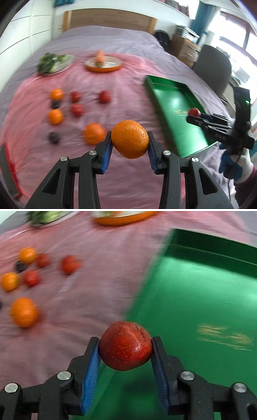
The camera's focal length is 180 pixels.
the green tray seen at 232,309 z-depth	195 mm
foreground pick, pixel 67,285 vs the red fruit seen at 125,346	the red fruit seen at 125,346
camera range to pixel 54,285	264 mm
